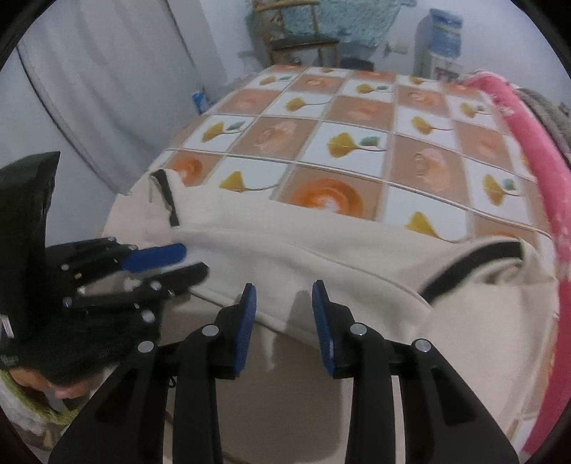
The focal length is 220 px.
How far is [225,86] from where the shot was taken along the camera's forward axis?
51.55 inches

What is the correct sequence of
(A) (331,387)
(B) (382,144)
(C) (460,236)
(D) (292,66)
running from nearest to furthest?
(A) (331,387) → (C) (460,236) → (B) (382,144) → (D) (292,66)

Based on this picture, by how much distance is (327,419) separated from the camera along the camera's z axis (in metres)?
0.105

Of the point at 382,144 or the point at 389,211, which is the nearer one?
the point at 389,211

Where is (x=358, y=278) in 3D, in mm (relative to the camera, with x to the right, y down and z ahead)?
(47, 26, 129)

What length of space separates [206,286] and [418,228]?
7.35 inches

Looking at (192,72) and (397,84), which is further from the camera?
(192,72)

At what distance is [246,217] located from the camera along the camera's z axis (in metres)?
0.186

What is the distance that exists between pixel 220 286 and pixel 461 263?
0.172m

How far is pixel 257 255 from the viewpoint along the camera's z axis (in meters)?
0.152

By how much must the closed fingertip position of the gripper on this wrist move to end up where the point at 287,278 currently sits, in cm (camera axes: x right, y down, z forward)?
(0.1, -0.8, 1.6)

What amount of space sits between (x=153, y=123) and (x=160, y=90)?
24.8 centimetres

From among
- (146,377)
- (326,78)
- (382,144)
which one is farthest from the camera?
(326,78)

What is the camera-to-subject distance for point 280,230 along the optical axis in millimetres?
171

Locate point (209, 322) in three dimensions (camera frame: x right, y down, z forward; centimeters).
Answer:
(-5.8, 6.7, 15.6)

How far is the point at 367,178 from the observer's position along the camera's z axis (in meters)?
0.207

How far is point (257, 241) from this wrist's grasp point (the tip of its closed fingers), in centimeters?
4.5

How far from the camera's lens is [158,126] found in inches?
46.04

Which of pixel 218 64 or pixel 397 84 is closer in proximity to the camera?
pixel 397 84

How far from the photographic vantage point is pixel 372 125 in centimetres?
25.3

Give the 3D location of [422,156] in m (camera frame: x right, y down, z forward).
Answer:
(0.165, -0.094, 0.210)

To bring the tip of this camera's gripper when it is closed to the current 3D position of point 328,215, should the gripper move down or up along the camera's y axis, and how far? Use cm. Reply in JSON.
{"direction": "up", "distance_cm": 5.2}

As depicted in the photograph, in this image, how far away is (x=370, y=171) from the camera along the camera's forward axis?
21.2 centimetres

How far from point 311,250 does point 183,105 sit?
167.2cm

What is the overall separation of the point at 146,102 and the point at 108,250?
4.707 ft

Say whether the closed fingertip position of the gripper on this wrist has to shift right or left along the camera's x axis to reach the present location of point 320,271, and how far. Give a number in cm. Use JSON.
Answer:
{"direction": "right", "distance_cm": 2.3}

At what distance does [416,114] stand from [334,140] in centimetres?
15.9
